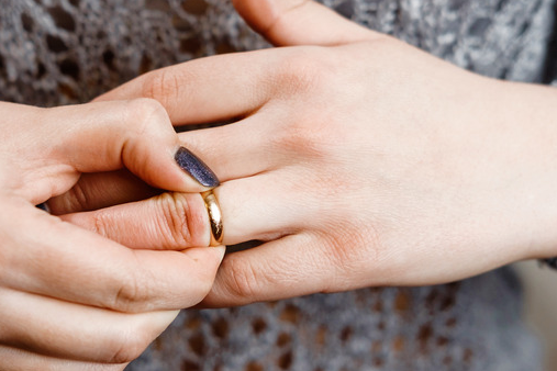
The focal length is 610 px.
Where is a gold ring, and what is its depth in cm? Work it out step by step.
Position in the image: (213, 217)
Edges: (210, 190), (218, 245)
Size in pixels = sqrt((218 - 210)**2 + (245 - 190)**2) = 56 px
Actual size ~ 1.8 cm
Depth = focal length * actual size / size in pixels = 610 * 1.8 / 56 = 19.6 cm
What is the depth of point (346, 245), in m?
0.207
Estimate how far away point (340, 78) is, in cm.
20.6
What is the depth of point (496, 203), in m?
0.215
